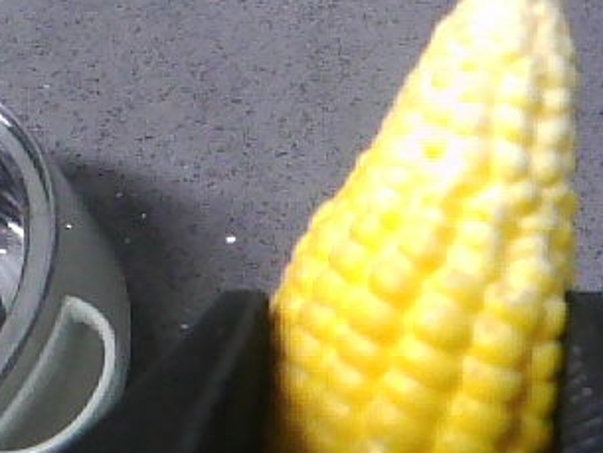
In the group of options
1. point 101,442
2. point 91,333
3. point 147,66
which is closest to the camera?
point 101,442

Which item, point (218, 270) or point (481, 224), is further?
point (218, 270)

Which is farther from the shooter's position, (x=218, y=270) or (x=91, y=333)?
(x=218, y=270)

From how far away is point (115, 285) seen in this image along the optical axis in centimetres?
48.8

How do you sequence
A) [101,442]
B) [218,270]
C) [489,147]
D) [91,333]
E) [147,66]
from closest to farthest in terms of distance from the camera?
[101,442] < [489,147] < [91,333] < [218,270] < [147,66]

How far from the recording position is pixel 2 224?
1.747 feet

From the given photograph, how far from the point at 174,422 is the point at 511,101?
0.05 meters

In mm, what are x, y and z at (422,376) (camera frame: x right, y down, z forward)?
(13, 16, 107)

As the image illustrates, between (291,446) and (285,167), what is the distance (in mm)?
480

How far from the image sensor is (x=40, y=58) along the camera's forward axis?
67.4cm

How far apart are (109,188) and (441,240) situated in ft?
1.71

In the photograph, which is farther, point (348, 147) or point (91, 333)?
point (348, 147)

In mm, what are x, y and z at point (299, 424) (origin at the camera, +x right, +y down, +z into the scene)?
(0, 20, 104)

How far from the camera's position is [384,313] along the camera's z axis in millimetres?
107

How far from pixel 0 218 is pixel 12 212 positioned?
15 millimetres

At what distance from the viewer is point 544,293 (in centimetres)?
10.8

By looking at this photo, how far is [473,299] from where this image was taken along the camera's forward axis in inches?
4.17

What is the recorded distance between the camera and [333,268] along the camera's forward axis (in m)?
0.11

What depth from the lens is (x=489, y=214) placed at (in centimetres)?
10.6

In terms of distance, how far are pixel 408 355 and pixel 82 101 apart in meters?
0.57

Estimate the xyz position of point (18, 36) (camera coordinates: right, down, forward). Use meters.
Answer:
(-0.193, -0.131, 0.687)

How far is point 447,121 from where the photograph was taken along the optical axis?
10.9cm

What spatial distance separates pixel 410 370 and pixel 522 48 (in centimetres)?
3.8
